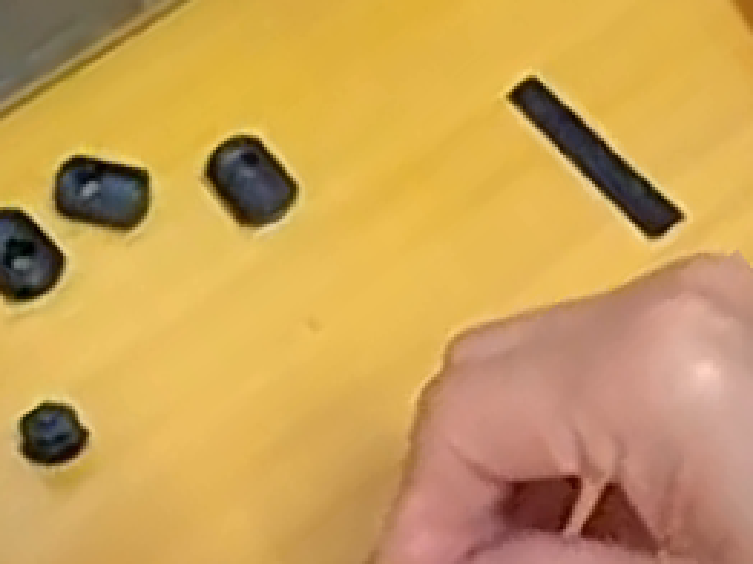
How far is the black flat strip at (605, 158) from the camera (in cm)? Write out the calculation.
Opposite edges: (516, 84), (671, 232)
True size: about 5.1 cm
Size in the image = sqrt((671 - 516)^2 + (232 - 84)^2) = 214 px
Focal length: about 1930 px
Distance from the camera = focal length * true size / size in the image = 1930 * 5.1 / 214 = 46.0 cm
